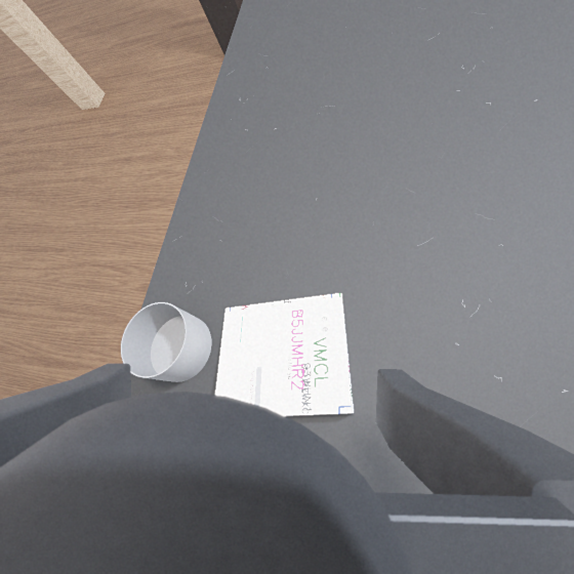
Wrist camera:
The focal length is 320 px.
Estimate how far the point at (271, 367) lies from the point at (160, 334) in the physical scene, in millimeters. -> 134
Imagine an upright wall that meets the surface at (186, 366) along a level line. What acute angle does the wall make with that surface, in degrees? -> 1
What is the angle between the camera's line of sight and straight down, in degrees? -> 27
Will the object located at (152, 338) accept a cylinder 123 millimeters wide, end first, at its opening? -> No
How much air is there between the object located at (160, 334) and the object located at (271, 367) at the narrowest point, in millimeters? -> 14
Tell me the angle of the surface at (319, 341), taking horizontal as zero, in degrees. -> 8
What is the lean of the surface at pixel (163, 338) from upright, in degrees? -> 90
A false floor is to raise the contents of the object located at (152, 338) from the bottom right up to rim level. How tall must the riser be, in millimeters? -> 41
